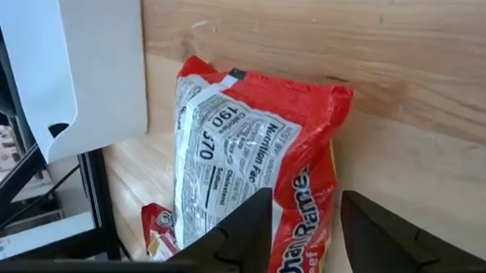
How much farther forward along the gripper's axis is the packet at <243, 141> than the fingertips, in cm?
1.6 cm
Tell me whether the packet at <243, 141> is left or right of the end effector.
left
